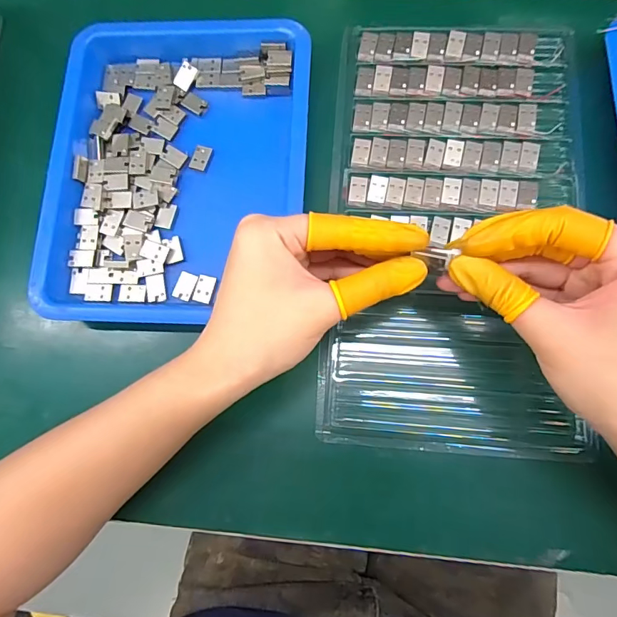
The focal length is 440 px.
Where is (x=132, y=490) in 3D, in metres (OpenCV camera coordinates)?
(-0.101, 0.104, 0.257)

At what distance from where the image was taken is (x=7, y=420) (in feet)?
0.95

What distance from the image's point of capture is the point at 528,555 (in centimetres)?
25.4

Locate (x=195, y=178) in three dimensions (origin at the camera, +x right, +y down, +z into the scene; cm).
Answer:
(-7.9, -9.2, 30.8)

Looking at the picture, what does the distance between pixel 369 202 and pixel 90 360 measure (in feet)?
0.70

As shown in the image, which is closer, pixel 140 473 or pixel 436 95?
pixel 140 473

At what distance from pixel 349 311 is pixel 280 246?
45mm

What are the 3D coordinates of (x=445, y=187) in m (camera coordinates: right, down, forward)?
(0.091, -0.081, 0.287)

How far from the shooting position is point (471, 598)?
15.80 inches

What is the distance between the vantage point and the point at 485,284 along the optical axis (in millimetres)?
207

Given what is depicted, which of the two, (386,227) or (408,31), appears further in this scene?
(408,31)

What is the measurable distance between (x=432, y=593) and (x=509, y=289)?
0.35m

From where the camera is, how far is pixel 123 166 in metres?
0.31

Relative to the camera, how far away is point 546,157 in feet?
0.94

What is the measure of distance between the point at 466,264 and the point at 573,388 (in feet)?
0.24

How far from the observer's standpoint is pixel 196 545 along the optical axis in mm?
457

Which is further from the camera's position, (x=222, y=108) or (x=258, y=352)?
(x=222, y=108)

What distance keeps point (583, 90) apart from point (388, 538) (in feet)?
1.08

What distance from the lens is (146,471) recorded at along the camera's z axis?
25.1 centimetres

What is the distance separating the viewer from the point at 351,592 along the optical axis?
397mm

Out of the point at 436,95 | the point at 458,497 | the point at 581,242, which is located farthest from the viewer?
the point at 436,95

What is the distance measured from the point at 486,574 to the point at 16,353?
435mm

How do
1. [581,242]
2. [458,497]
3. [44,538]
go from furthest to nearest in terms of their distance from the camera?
[458,497], [44,538], [581,242]
